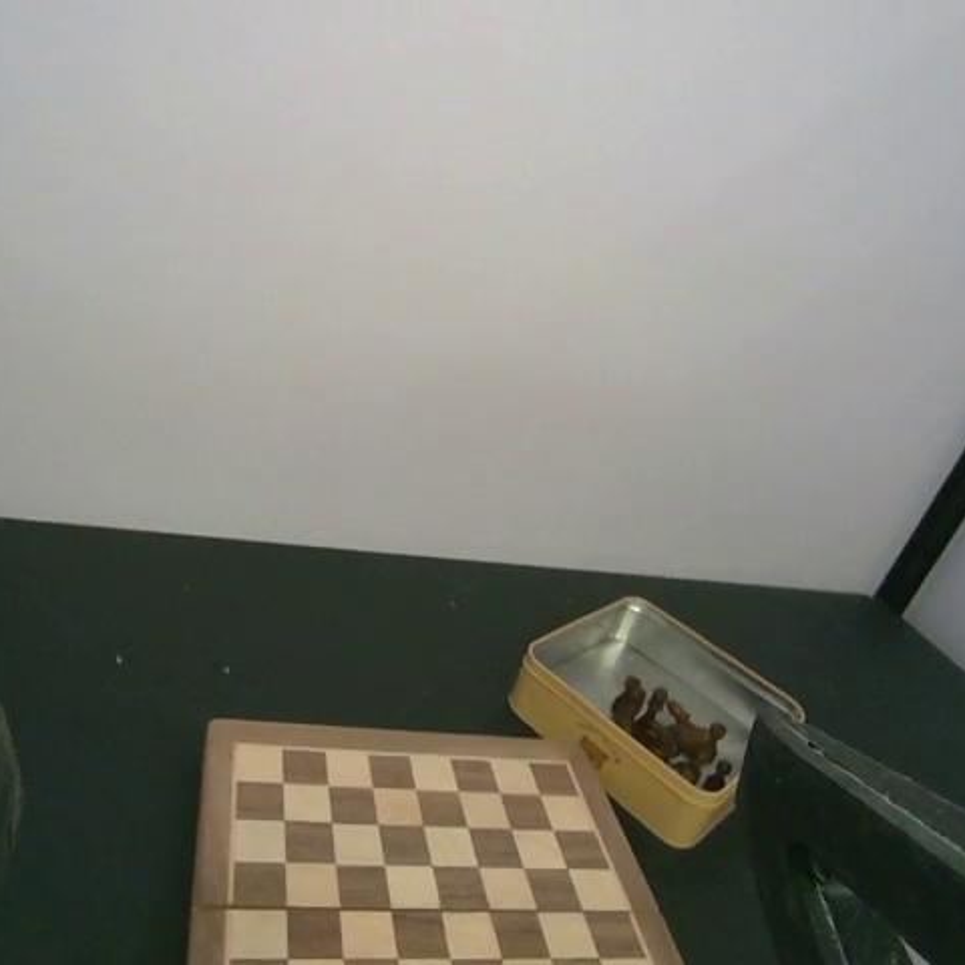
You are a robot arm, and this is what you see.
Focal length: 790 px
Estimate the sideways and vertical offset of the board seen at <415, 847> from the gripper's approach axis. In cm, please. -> 1.9 centimeters to the right, then 34.9 centimeters down
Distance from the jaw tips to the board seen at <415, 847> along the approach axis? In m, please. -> about 0.279 meters
